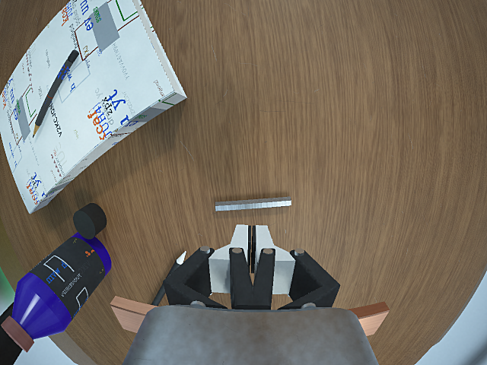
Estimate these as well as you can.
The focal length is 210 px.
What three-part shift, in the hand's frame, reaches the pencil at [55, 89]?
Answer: Head 15.6 cm to the left, 11.3 cm up and 0.4 cm forward.
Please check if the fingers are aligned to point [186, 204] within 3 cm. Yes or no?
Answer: no
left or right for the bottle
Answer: Easy: left.
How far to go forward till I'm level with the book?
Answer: Close to 1.0 cm.
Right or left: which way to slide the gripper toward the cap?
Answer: left
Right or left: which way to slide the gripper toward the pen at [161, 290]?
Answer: Left for the pen at [161, 290].
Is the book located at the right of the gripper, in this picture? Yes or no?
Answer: no
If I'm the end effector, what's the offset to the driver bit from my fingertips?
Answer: Roughly 0.1 cm to the right, 1.1 cm up and 3.7 cm forward.
